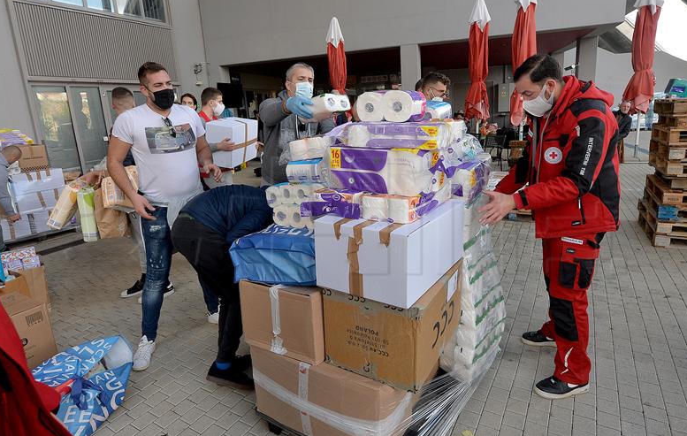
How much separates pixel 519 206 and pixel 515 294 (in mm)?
1854

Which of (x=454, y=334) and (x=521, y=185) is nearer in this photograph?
(x=454, y=334)

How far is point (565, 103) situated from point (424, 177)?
1.07 metres

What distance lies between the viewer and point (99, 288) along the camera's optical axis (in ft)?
14.8

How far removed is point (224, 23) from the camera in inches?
472

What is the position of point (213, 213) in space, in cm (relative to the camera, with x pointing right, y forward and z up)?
(-74, 231, 3)

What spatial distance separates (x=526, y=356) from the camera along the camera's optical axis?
112 inches

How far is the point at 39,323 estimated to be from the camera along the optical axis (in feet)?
9.37

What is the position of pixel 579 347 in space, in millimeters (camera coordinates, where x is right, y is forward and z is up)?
(1375, 2371, -752)

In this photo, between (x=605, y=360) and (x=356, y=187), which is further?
(x=605, y=360)

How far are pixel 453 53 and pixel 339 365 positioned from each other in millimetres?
13812

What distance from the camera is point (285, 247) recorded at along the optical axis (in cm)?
201

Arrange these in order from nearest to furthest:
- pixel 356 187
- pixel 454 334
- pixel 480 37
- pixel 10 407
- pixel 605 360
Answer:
pixel 10 407 < pixel 356 187 < pixel 454 334 < pixel 605 360 < pixel 480 37

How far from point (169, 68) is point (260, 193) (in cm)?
1062

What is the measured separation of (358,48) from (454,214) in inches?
390

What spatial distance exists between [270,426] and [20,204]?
19.5ft

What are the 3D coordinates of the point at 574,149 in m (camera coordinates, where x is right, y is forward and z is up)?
(1.21, 2.13, 0.36)

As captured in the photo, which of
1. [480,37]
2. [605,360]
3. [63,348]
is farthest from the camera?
[480,37]

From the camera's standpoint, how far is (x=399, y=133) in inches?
73.5

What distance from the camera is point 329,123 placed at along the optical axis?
3059 millimetres

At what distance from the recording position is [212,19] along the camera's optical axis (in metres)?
12.1

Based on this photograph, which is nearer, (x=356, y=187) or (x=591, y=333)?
(x=356, y=187)

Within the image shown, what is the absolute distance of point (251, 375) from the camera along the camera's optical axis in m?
2.70
